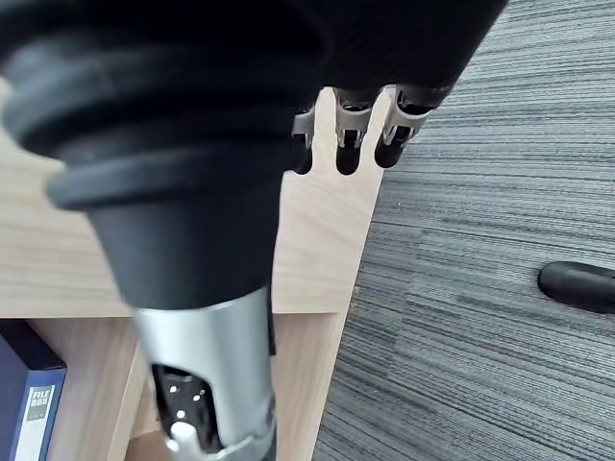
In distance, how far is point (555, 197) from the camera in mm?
498

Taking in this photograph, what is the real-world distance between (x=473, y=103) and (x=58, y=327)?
817 millimetres

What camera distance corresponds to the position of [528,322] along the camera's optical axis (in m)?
0.485

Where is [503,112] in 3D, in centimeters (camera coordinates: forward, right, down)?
(56.8, 40.2, -25.5)

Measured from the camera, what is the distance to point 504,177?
54.6 cm

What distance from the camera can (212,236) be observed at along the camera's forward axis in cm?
5.3

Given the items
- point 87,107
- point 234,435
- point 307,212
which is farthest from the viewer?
point 307,212

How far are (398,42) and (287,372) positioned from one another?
67.1 centimetres

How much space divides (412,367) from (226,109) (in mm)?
629

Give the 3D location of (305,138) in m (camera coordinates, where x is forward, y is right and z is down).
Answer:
(0.143, 0.003, -0.051)

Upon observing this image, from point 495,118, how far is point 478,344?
1.441 feet

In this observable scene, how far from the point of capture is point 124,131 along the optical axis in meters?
0.044

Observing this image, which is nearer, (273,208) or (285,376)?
(273,208)

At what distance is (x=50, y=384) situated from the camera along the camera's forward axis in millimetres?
328

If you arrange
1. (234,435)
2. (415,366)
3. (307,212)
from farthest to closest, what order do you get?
1. (415,366)
2. (307,212)
3. (234,435)

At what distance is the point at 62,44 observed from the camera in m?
0.039

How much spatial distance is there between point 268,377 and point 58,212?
8.18 inches

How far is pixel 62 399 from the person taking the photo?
34.0 cm

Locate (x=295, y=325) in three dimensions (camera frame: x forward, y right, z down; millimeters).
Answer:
(656, -9, 189)

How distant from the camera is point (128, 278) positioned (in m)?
0.058

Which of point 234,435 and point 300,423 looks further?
point 300,423

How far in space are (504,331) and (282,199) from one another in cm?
44.8

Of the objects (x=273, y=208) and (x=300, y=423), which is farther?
(x=300, y=423)
